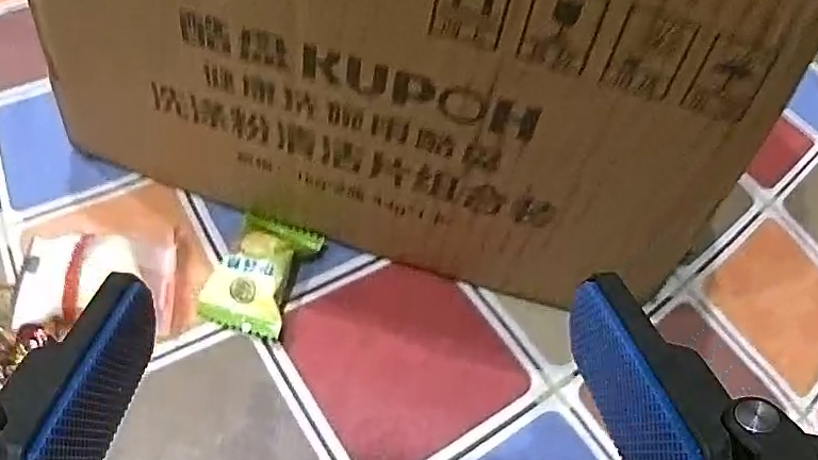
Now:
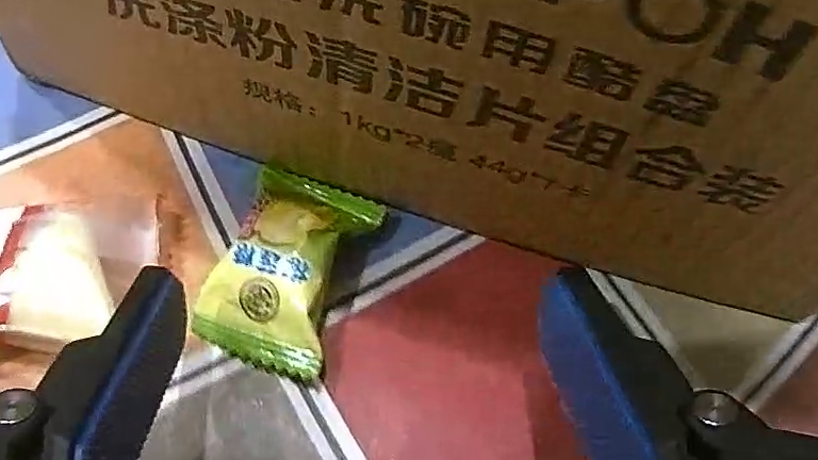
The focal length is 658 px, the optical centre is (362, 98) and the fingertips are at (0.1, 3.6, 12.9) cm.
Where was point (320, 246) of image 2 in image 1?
[282, 257]
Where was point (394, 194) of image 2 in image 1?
[330, 227]
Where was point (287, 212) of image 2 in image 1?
[261, 237]
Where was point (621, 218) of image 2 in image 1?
[468, 236]
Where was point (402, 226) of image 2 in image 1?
[334, 251]
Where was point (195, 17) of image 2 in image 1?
[211, 112]
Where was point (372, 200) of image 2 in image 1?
[314, 234]
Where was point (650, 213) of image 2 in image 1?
[484, 231]
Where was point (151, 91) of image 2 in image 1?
[177, 158]
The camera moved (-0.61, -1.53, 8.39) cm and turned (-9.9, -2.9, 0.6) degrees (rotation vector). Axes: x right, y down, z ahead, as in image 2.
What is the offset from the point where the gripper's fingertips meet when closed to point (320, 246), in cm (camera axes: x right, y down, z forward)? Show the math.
Match in image 1: (282, 257)
Lens distortion: small
Without the rotation = (282, 257) rotated by (9.9, 2.9, -0.6) degrees = (318, 141)
Parallax in y = 141 - 246 = -105 px
Pixels from centre = 141 - 98 = 43 px
Depth = (focal length * move down - pixels from centre * move ahead) / parallax = (658 * (-1.53) - 43 * 8.39) / (-105) = (-1006.74 - 360.77) / (-105) = -1367.51 / (-105) = 13.0 cm
Right of the camera = (x - centre x) * depth / focal length = (320 - 362) * 13.0 / 658 = -0.8 cm
Down from the camera = (y - centre y) * depth / focal length = (246 - 98) * 13.0 / 658 = 2.9 cm
Offset = (right, down, depth) - fingertips = (-0.8, 2.9, 13.0) - (0.1, 3.6, 12.9) = (-0.9, -0.7, 0.1) cm
Would the fingertips close on that exact spot? yes
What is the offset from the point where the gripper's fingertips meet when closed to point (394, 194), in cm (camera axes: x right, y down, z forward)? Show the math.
Match in image 1: (330, 227)
Lens distortion: small
Without the rotation = (330, 227) rotated by (9.9, 2.9, -0.6) degrees = (364, 112)
Parallax in y = 112 - 194 = -82 px
Pixels from centre = 112 - 98 = 14 px
Depth = (focal length * move down - pixels from centre * move ahead) / parallax = (658 * (-1.53) - 14 * 8.39) / (-82) = (-1006.74 - 117.46) / (-82) = -1124.2 / (-82) = 13.7 cm
Right of the camera = (x - centre x) * depth / focal length = (394 - 362) * 13.7 / 658 = 0.7 cm
Down from the camera = (y - centre y) * depth / focal length = (194 - 98) * 13.7 / 658 = 2.0 cm
Offset = (right, down, depth) - fingertips = (0.7, 2.0, 13.7) - (0.1, 3.6, 12.9) = (0.6, -1.6, 0.8) cm
Would the fingertips close on that exact spot? maybe
